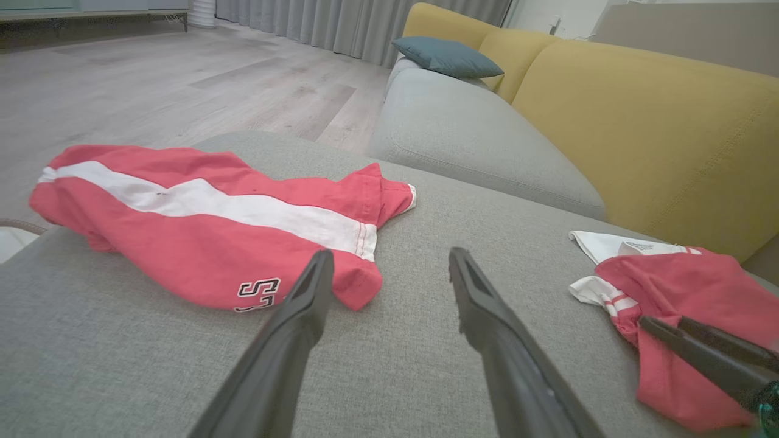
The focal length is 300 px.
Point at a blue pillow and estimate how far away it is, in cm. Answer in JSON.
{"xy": [447, 56], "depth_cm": 152.6}
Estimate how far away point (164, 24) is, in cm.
237.5
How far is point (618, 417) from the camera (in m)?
0.20
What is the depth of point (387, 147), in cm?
64.3
